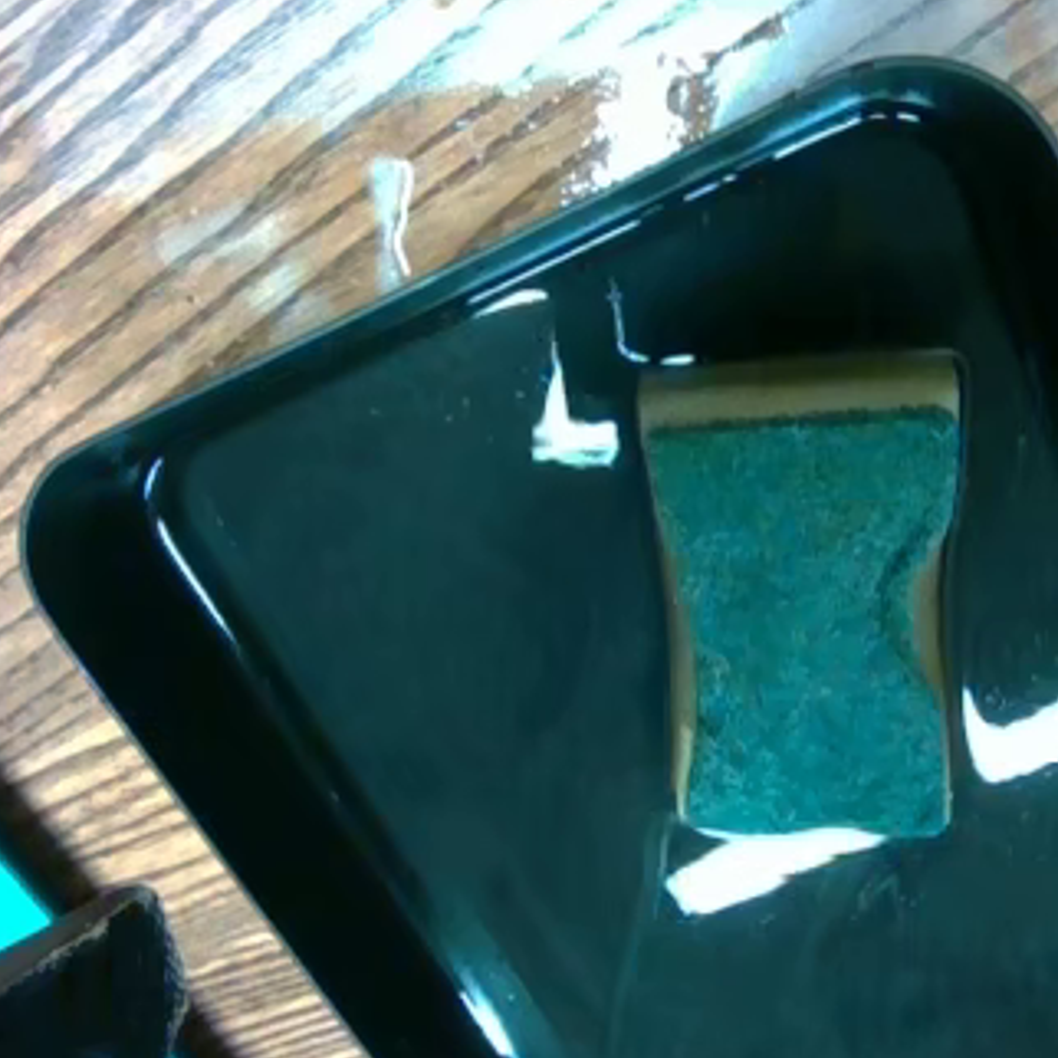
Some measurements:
Width-wise, the sponge comes in at 5 centimeters.
Measured end to end, the sponge is approximately 9 centimeters.
